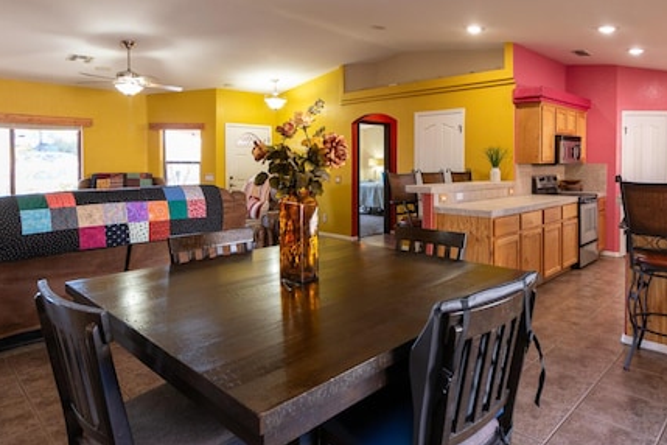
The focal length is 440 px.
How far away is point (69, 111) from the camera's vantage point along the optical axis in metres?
7.74

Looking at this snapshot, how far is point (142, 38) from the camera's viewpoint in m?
5.43

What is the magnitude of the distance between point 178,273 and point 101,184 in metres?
5.54

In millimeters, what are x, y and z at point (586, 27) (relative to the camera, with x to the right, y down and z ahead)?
(2575, -1980, 4070)

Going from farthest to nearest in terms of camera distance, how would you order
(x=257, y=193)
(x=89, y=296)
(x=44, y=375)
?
(x=257, y=193) → (x=44, y=375) → (x=89, y=296)

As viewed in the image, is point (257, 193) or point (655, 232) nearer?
point (655, 232)

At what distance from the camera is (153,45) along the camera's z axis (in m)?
5.76

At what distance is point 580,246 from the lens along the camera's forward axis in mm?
5096

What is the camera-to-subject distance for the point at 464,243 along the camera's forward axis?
216 cm

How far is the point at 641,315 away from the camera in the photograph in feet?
9.30

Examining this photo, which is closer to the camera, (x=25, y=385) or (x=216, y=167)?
(x=25, y=385)

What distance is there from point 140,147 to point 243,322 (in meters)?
7.89

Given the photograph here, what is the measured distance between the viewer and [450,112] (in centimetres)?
594

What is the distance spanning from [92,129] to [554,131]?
7.35 m

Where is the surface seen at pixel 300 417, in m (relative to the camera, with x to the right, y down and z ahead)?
(-0.06, 0.41, 1.00)

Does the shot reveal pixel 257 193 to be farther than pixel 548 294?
Yes

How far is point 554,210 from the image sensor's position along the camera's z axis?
4.56 m

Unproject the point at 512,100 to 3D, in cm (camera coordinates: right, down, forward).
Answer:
(225, -153, 522)

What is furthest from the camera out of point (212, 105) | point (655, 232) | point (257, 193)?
point (212, 105)

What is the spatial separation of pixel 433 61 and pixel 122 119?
18.1 feet

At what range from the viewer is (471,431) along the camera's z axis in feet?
4.06

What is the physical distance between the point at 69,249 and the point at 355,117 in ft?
16.1

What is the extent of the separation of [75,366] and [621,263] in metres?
5.95
